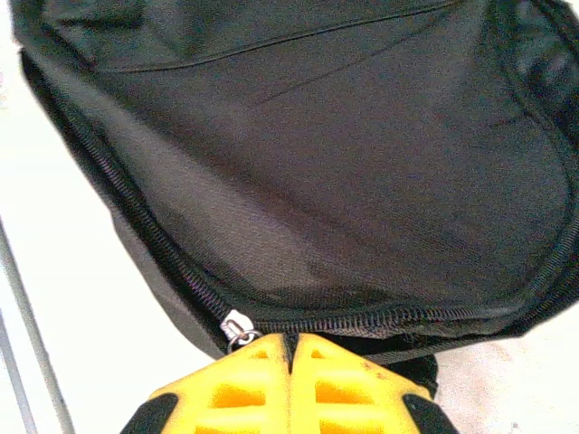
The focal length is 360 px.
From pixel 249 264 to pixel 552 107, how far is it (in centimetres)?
21.8

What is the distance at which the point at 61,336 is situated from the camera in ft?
0.745

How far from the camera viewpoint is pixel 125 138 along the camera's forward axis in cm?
15.3

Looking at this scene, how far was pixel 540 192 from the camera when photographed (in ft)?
0.655

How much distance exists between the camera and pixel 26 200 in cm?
26.6

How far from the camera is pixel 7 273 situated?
0.803ft

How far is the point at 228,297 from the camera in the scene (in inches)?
5.14

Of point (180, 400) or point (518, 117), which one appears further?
point (518, 117)

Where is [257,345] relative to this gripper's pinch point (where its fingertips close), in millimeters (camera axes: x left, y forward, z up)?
(8, -10, 6)

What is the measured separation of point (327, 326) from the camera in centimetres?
12.6

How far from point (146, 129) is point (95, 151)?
0.023 metres

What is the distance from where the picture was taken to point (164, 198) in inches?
5.74

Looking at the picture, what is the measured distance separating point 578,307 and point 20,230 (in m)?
0.394

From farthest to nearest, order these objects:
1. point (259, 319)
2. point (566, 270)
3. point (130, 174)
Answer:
point (566, 270) → point (130, 174) → point (259, 319)

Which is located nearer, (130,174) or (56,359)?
(130,174)

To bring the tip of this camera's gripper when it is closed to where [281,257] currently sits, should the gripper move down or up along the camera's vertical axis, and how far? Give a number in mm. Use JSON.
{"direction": "up", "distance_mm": 21}

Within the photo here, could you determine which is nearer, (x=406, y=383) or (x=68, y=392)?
(x=406, y=383)

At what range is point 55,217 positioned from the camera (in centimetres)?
26.1

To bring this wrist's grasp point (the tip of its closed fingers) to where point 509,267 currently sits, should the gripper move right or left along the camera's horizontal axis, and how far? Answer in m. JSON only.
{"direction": "right", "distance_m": 0.114}

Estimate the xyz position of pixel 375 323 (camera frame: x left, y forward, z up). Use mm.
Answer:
(-32, 130, -38)

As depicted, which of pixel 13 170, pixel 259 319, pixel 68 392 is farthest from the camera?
pixel 13 170

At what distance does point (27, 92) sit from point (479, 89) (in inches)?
14.23

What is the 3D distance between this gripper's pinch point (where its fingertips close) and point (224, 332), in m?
0.041

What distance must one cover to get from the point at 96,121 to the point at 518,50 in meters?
0.261

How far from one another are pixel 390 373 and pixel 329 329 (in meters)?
0.057

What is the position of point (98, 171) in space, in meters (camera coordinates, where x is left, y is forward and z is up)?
(0.080, 0.147, 0.021)

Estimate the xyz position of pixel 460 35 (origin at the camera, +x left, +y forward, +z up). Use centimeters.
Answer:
(-11.3, 23.4, 12.3)
